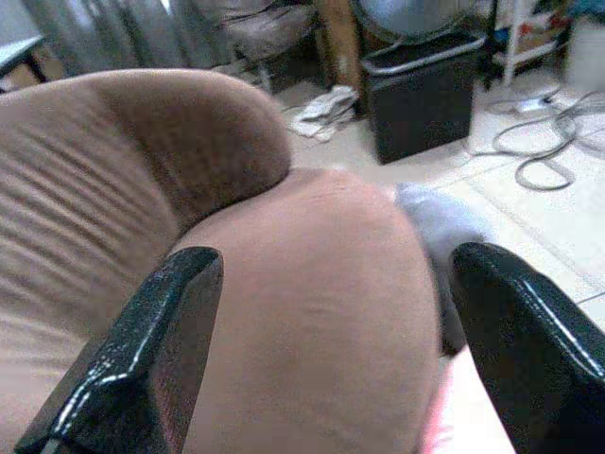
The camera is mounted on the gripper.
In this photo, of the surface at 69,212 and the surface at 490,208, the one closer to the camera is the surface at 69,212.
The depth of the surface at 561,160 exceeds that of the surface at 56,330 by 72.3 centimeters.
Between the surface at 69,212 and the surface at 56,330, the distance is 19.7 centimeters.
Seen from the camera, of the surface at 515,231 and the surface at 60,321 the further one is the surface at 515,231.
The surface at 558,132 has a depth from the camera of 137.3 centimeters.
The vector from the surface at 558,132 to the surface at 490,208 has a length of 46.8 centimeters.
